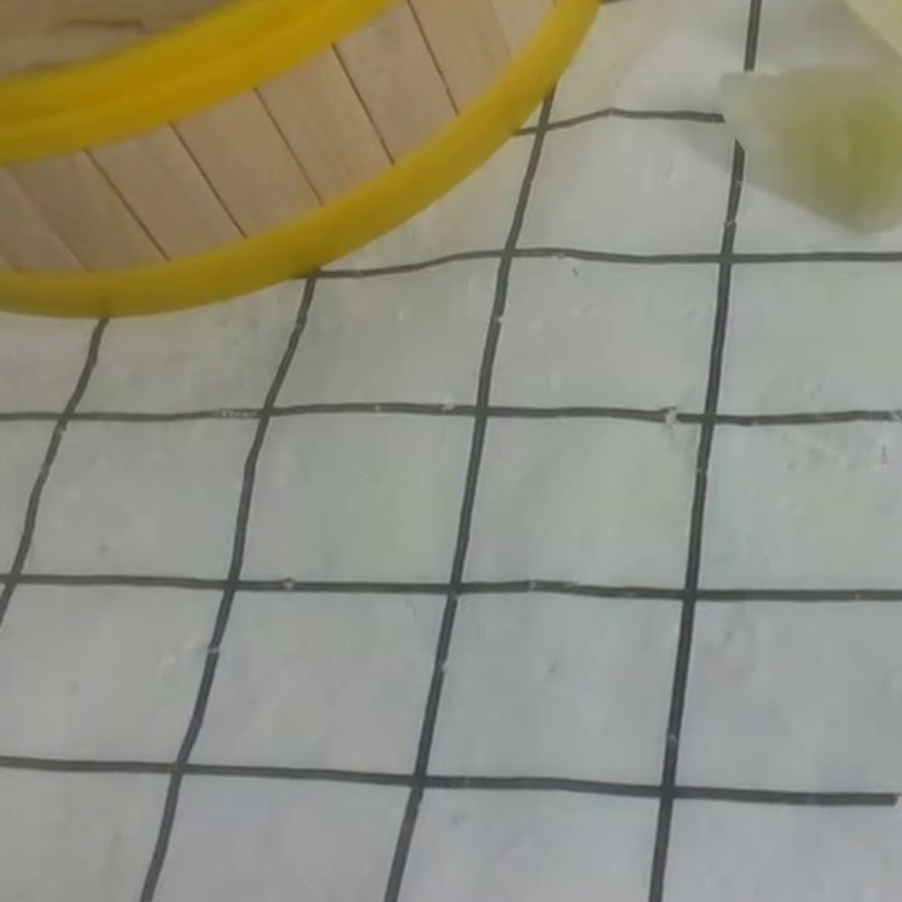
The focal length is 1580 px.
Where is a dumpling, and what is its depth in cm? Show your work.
Pixel: (850, 129)
Edge pixels: (842, 67), (842, 225)
Apparent size = 225 - 67 = 158 px
Real size ≈ 3.3 cm
Depth = focal length × real size / apparent size = 1580 × 3.3 / 158 = 33.0 cm
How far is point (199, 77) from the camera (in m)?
0.31
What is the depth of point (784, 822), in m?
0.28
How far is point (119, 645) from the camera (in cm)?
32.0
